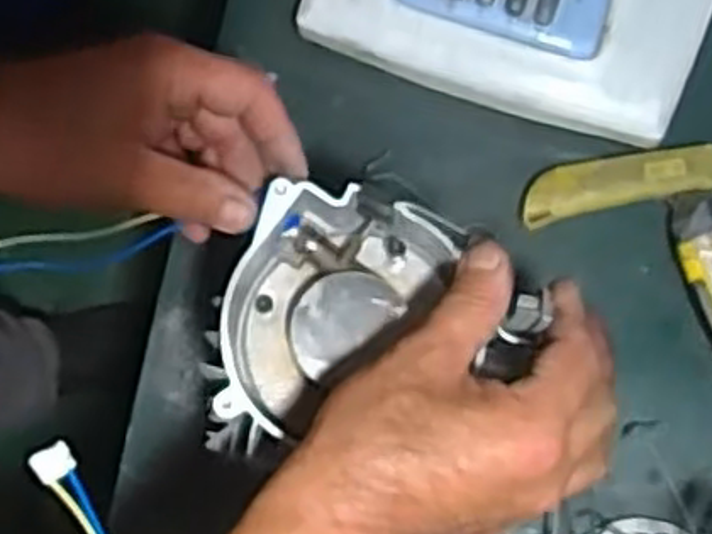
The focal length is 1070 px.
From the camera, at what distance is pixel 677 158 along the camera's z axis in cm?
64.9

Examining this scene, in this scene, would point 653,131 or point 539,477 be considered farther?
point 653,131

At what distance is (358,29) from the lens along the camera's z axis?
25.73 inches

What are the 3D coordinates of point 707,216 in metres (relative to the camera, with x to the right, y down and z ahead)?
(0.210, -0.030, 0.642)

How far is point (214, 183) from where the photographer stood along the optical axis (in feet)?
1.518

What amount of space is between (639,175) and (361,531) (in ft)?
1.168

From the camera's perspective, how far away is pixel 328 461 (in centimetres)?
38.2

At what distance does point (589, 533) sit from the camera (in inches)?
24.38

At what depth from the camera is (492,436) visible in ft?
1.262

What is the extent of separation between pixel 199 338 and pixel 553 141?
0.827 ft

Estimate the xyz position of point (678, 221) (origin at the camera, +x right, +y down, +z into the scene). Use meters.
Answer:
(0.194, -0.027, 0.644)

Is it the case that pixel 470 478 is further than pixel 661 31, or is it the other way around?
pixel 661 31

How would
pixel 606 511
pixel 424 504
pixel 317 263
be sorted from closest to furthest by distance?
pixel 424 504 → pixel 317 263 → pixel 606 511

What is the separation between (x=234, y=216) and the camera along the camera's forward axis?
466mm

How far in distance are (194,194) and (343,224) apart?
0.234 feet

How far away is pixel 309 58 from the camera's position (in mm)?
683

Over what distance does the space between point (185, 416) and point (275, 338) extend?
7.32 inches

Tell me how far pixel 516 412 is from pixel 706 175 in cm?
31.9

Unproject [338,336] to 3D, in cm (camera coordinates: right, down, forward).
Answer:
(-0.8, 3.0, 45.5)

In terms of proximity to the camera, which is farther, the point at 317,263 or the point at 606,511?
the point at 606,511

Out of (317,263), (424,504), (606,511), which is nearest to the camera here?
(424,504)

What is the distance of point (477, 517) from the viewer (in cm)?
39.6

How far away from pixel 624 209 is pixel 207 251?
0.261 meters
